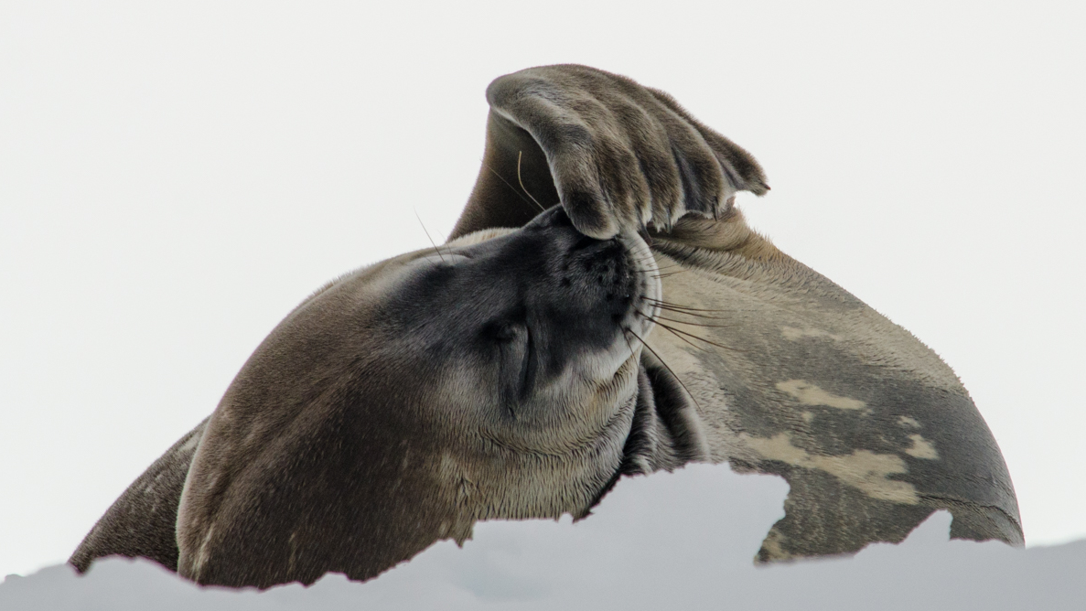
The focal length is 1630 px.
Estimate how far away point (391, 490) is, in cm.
163.2
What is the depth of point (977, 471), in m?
1.986
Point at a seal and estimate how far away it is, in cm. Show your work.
Position in the image: (567, 369)
Edges: (77, 549), (919, 342)
Size in the image = √((919 - 77)² + (549 - 342)²) = 867 px
True size ≈ 95.0 cm
Depth = focal length × true size / size in the image = 1630 × 95.0 / 867 = 178.6 cm
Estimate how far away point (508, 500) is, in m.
1.727
